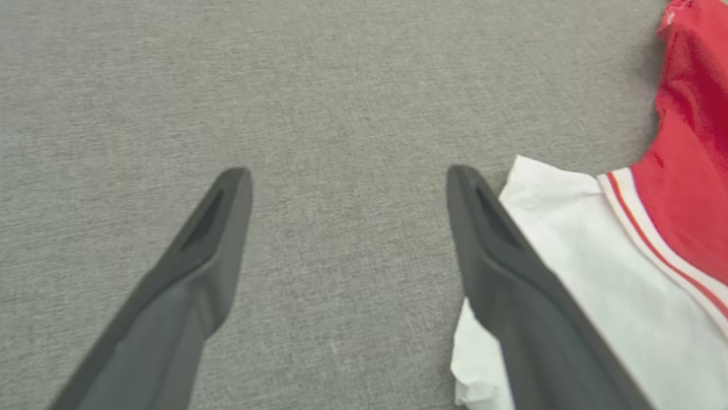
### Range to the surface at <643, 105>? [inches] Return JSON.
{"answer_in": 11.8}

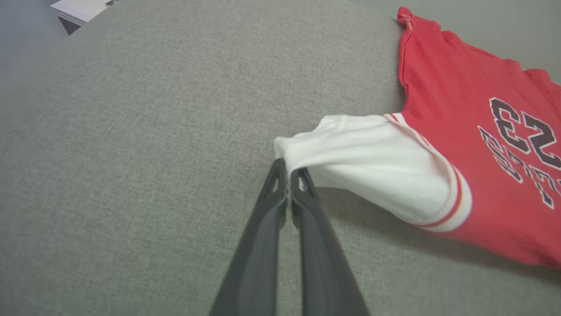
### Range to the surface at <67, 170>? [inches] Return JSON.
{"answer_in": 5.8}

